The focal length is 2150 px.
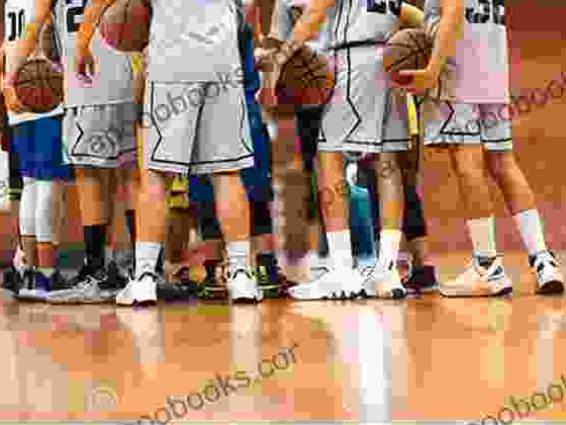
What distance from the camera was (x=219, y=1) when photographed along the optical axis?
770 centimetres

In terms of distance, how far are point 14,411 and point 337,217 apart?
3993 mm

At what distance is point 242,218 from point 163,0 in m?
0.82

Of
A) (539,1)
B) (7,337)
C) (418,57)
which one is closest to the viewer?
(7,337)

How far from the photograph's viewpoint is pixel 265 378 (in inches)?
178

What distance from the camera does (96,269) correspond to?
8425 millimetres

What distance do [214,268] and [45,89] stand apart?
96cm

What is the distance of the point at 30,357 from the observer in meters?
5.40

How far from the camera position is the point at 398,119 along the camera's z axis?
8.14 m

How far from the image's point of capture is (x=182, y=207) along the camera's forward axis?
942 cm

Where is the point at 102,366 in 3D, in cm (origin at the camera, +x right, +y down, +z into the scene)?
(-42, 36, 497)

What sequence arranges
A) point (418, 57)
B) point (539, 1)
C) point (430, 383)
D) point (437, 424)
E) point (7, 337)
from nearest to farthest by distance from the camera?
point (437, 424) < point (430, 383) < point (7, 337) < point (418, 57) < point (539, 1)

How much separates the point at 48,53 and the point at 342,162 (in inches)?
65.4

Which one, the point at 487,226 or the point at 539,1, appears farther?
the point at 539,1

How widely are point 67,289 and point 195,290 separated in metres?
0.52

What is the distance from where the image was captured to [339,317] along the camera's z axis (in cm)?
674

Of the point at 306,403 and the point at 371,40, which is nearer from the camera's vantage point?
the point at 306,403

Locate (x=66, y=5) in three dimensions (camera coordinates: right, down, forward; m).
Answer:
(-0.85, -0.81, 8.44)

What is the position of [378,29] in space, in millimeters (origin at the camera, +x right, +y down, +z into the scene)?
(356, -680, 8024)

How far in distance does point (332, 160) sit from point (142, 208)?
32.6 inches

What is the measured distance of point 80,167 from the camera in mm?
8403

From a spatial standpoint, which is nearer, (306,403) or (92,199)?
(306,403)

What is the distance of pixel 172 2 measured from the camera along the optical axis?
7.61 metres
